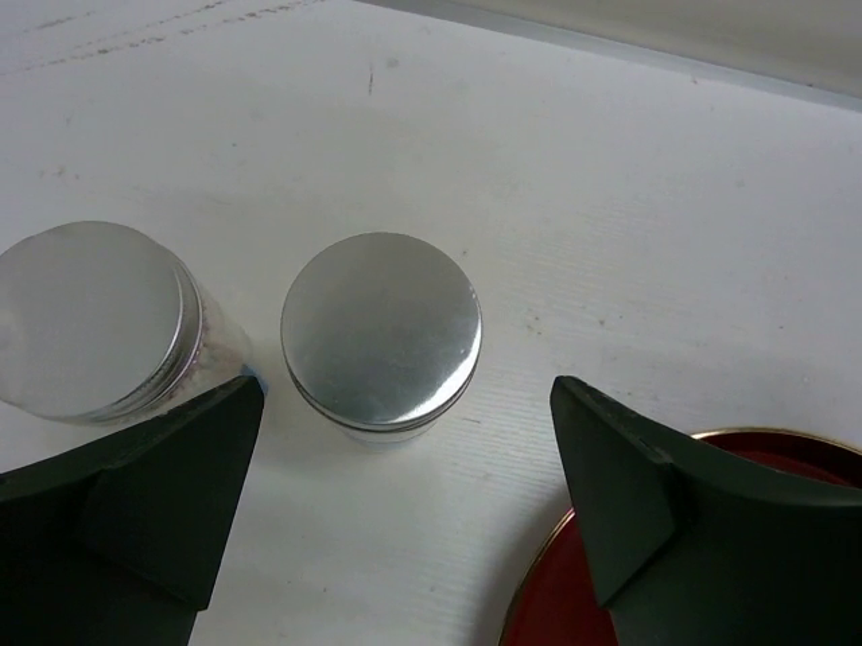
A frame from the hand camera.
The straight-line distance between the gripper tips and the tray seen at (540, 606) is 18.1 cm.
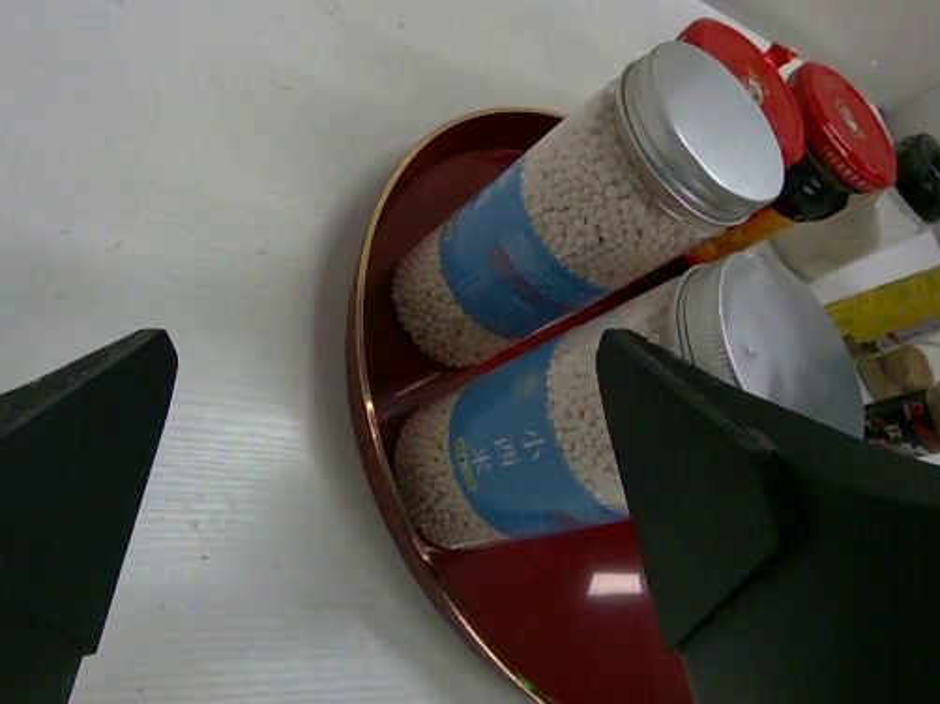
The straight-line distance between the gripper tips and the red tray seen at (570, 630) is 20.4 cm.
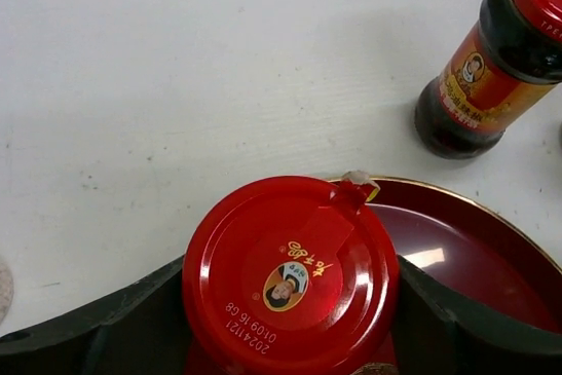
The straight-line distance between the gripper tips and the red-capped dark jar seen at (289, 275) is 3.0 cm.
